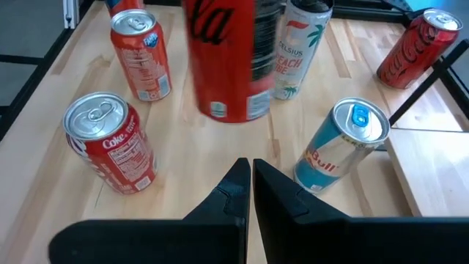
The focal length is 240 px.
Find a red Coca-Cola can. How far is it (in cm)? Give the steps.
Pixel: (430, 35)
Edges: (404, 33), (433, 63)
Size in the image = sqrt((433 - 404)^2 + (63 - 33)^2) = 42 px
Physical size: about 6.4 cm
Distance from the camera = focal length * physical size / size in the image = 240 * 6.4 / 42 = 36.6 cm
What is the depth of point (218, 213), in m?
0.060
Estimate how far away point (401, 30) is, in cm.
55.6
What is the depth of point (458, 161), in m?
0.301
